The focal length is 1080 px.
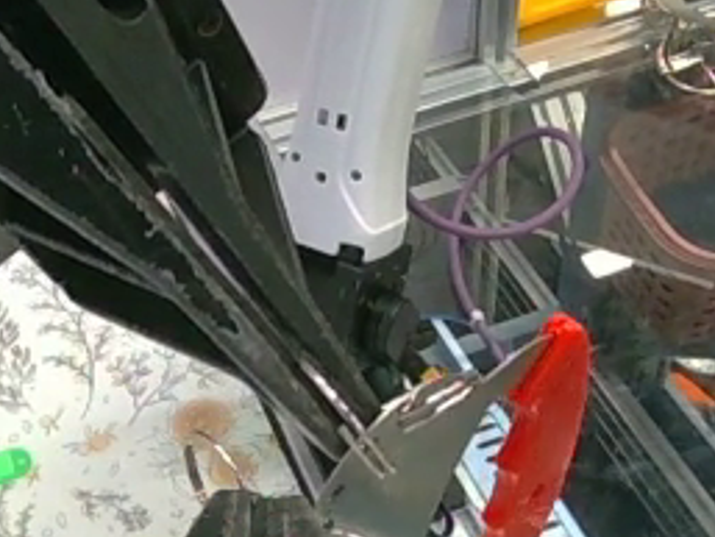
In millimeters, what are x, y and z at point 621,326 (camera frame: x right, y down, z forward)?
(173, 40, 729)

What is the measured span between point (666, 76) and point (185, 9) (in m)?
0.774

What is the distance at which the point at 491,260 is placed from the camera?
0.781 metres

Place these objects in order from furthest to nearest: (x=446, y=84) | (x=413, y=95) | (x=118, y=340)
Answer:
(x=446, y=84), (x=118, y=340), (x=413, y=95)

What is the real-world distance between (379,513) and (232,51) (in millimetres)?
97

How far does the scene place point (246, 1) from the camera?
857 millimetres

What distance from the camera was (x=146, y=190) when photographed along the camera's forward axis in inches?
6.73

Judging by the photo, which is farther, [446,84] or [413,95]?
[446,84]

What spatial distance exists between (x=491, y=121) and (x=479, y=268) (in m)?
0.170

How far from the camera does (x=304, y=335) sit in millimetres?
175

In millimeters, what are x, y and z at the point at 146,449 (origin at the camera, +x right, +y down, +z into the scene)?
(-133, 113, 664)

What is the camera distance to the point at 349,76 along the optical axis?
0.531 meters

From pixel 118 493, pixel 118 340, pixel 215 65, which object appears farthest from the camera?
pixel 118 340

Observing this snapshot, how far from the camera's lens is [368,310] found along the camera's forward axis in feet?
1.861

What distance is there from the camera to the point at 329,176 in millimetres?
548

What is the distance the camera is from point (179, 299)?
6.77 inches

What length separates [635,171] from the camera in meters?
0.843

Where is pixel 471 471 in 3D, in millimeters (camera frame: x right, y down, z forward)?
(67, 121, 644)

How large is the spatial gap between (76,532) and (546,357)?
0.479 m

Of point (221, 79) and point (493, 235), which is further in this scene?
point (493, 235)

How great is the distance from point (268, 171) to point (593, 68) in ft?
2.500

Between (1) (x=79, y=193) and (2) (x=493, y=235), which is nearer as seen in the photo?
(1) (x=79, y=193)

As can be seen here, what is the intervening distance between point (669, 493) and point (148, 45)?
1.749ft
